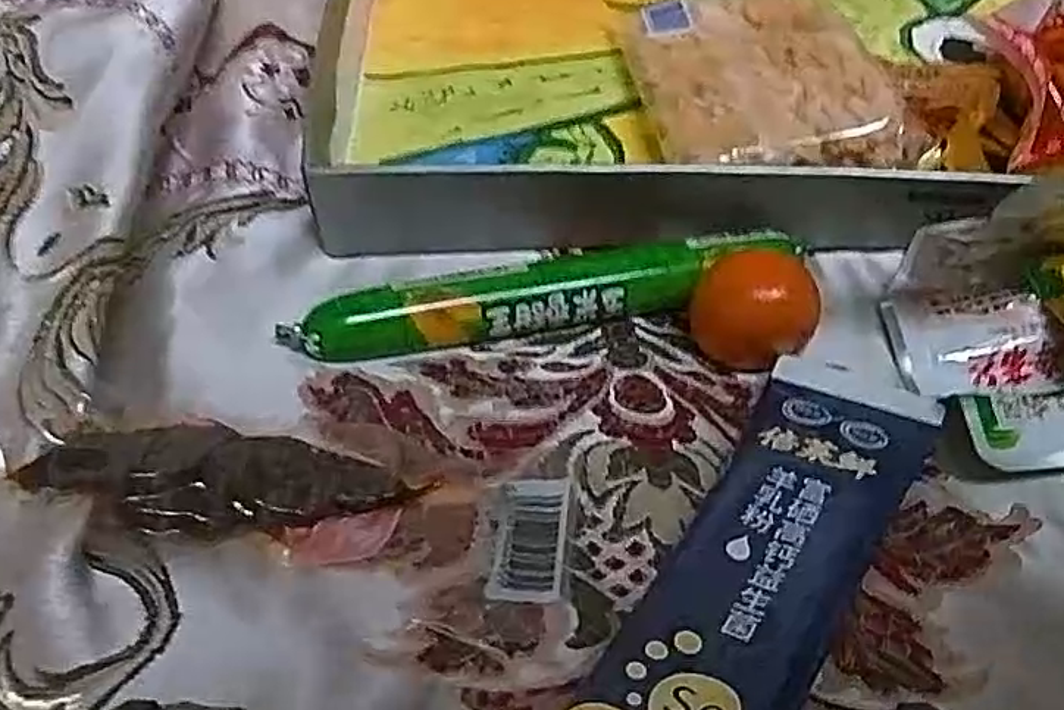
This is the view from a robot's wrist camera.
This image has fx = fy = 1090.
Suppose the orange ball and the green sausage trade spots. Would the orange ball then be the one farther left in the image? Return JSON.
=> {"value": "yes"}
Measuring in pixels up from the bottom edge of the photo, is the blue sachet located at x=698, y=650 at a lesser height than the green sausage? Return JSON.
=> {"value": "yes"}
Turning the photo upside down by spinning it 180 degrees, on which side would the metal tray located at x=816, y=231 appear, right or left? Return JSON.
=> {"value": "left"}
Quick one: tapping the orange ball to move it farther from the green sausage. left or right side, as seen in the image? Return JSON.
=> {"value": "left"}
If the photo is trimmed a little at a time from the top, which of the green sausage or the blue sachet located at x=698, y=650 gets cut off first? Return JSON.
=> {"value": "the green sausage"}
